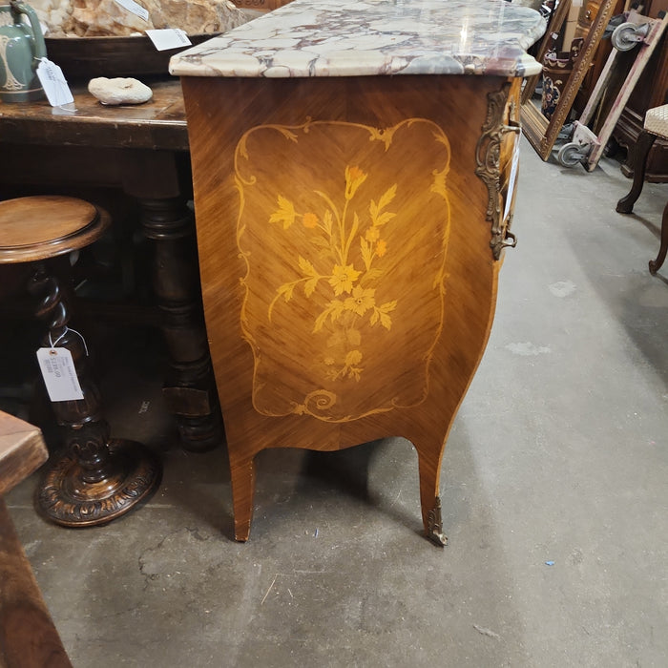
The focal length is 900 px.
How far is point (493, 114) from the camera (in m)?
1.264
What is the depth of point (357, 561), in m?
1.678
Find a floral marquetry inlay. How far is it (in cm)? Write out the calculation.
Location: (341, 264)
Edges: (335, 419), (349, 124)
Size in the image = √((349 - 335)² + (419 - 124)²) = 295 px
True size ≈ 45.5 cm
Distance = focal length · true size / size in the image = 900 · 45.5 / 295 = 138.8 cm
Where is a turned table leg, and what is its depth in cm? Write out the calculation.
Location: (177, 291)
Edges: (155, 151), (203, 448)
Size in the image = √((203 - 155)² + (448 - 151)²) = 301 px
True size ≈ 57.4 cm
Distance = focal length · true size / size in the image = 900 · 57.4 / 301 = 171.6 cm
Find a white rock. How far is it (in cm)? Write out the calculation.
Location: (119, 91)
Edges: (88, 87), (152, 94)
Size in the image = √((152 - 88)² + (94 - 87)²) = 64 px
True size ≈ 11.3 cm
Distance = focal length · true size / size in the image = 900 · 11.3 / 64 = 158.9 cm
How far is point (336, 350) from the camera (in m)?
1.482
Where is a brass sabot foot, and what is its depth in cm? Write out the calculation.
Location: (436, 525)
Edges: (436, 497), (437, 544)
Size in the image = √((437 - 436)² + (544 - 497)²) = 47 px
True size ≈ 8.8 cm
Distance = focal length · true size / size in the image = 900 · 8.8 / 47 = 168.5 cm
